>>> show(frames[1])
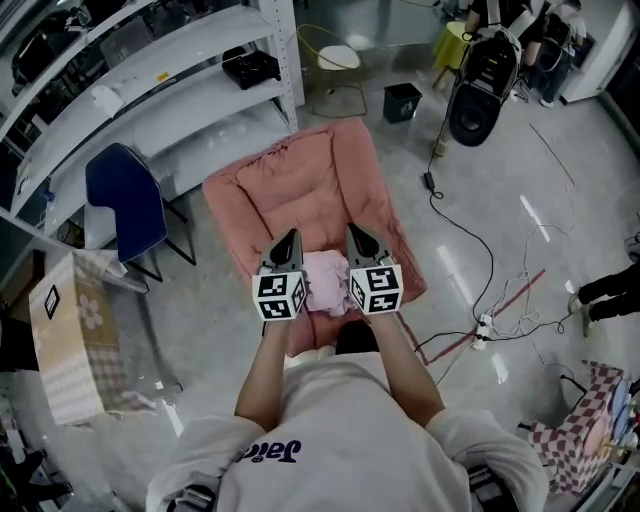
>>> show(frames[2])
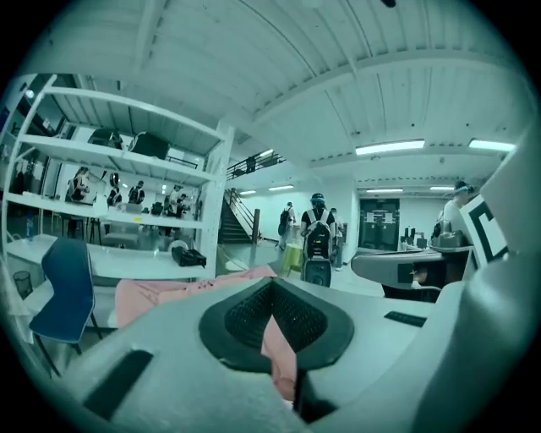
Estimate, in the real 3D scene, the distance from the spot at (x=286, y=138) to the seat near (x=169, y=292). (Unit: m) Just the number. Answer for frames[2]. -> 2.8
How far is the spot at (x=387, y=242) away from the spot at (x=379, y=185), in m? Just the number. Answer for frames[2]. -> 2.8
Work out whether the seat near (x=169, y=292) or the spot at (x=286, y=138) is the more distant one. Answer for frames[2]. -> spot at (x=286, y=138)
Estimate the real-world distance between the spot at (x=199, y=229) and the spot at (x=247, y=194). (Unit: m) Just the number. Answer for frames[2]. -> 5.0
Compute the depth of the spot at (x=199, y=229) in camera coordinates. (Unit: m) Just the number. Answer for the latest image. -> 1.4
